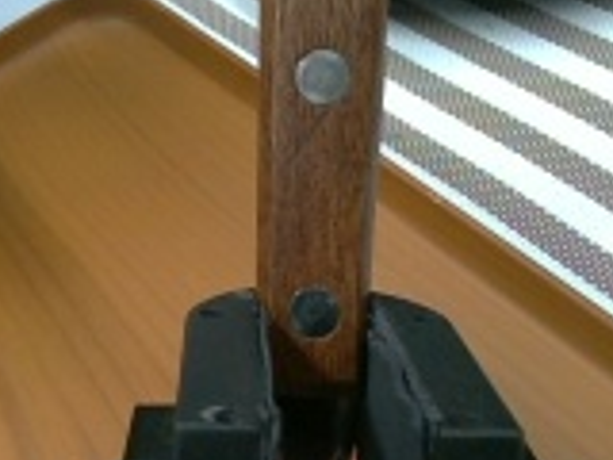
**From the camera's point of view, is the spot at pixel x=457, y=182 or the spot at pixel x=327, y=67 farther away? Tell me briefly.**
The spot at pixel x=457, y=182 is farther.

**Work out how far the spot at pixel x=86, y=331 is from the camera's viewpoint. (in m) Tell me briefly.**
Around 0.236 m.

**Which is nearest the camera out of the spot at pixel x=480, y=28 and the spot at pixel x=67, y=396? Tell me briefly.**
The spot at pixel x=67, y=396 is in front.

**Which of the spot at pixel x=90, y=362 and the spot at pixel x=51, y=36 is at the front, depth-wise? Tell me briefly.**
I'd say the spot at pixel x=90, y=362.

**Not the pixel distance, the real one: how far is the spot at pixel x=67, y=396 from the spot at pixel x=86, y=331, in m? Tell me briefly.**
Somewhere around 0.021 m.

